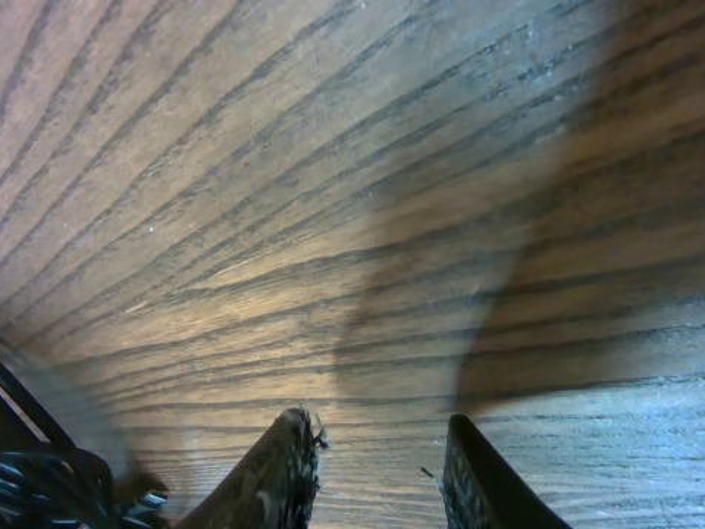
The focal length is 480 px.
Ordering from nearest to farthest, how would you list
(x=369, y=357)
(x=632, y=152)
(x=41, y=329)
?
(x=632, y=152), (x=369, y=357), (x=41, y=329)

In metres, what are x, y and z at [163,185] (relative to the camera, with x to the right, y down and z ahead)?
(-0.040, -0.017, 0.105)

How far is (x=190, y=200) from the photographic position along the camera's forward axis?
0.103m

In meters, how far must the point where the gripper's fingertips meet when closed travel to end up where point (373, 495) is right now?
0.045

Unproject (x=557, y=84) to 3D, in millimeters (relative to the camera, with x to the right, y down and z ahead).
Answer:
(28, -24, 62)

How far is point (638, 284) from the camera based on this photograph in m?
0.070

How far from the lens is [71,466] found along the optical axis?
16.7cm

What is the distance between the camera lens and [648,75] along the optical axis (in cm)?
5.7

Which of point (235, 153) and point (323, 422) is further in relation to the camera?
point (323, 422)

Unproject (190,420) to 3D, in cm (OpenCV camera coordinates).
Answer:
(-5.0, 4.9, 15.2)

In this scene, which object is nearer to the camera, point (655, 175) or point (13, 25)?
point (655, 175)

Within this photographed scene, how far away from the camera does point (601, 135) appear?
6.2cm

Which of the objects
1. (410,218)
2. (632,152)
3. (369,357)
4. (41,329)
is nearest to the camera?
(632,152)

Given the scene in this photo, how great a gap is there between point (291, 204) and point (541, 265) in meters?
0.047

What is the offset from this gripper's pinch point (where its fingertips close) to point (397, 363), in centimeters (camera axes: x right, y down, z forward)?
(0.3, -1.4, 0.6)

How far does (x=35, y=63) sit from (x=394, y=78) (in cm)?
8.0

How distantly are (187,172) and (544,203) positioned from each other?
70 mm

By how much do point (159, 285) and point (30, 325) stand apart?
75 millimetres

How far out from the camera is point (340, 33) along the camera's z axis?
0.071m

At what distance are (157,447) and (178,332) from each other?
66 millimetres

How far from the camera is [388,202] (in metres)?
0.082

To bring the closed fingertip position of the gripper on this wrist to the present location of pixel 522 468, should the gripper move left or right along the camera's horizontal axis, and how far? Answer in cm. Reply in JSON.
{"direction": "right", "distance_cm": 3.0}

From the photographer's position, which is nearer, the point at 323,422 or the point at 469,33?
the point at 469,33

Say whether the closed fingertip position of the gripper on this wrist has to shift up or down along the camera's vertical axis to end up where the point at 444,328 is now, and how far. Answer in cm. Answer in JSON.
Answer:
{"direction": "up", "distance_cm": 2.2}

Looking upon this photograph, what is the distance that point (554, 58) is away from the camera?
2.38 inches

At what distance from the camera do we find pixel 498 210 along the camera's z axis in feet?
0.243

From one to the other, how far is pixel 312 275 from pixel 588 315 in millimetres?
53
